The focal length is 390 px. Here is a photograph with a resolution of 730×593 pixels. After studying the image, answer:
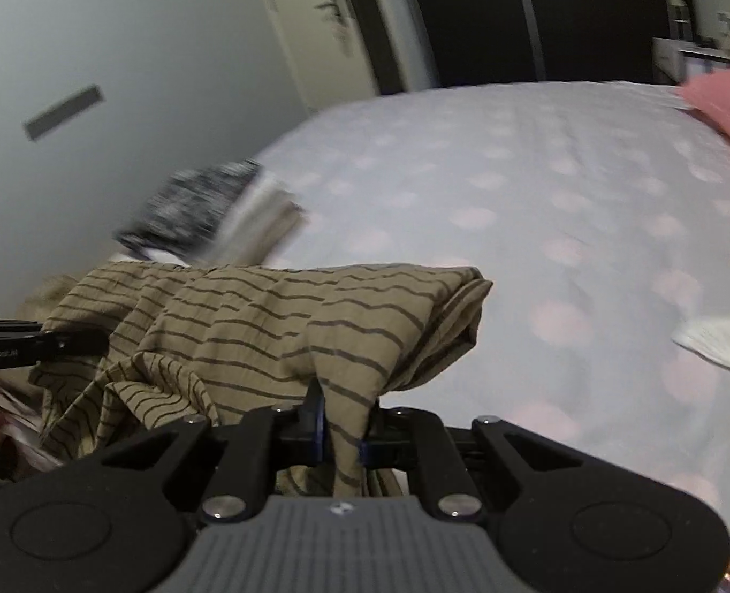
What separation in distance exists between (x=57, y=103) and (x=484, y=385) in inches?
72.19

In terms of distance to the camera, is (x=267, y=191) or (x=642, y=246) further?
(x=267, y=191)

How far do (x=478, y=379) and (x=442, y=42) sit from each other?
2259mm

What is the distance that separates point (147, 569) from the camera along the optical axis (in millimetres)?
38

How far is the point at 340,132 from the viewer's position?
49.04 inches

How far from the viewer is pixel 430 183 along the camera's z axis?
2.574 feet

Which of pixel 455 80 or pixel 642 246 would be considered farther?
pixel 455 80

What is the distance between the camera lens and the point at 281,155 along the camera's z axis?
1245 mm

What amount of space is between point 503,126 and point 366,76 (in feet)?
4.567

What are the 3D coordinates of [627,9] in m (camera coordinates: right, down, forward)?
(1.379, -1.458, 1.326)

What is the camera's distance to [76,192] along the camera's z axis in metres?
1.341

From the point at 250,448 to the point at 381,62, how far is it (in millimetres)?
2416

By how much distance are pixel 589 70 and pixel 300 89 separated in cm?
183.8

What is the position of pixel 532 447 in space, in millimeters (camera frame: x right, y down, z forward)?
(35, 31, 74)

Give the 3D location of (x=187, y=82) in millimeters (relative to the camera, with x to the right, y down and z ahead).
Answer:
(-903, -1105, 1718)

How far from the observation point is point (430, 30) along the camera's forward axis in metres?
1.972

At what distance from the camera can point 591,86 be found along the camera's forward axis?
1085 millimetres

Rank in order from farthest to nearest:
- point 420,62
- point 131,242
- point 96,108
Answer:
point 420,62 → point 96,108 → point 131,242

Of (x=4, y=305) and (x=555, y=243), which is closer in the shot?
(x=555, y=243)

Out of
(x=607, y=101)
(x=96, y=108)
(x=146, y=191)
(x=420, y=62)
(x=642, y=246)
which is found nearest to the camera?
(x=642, y=246)

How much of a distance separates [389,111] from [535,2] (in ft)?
4.163

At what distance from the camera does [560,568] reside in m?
0.041

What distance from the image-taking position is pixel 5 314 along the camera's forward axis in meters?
1.113
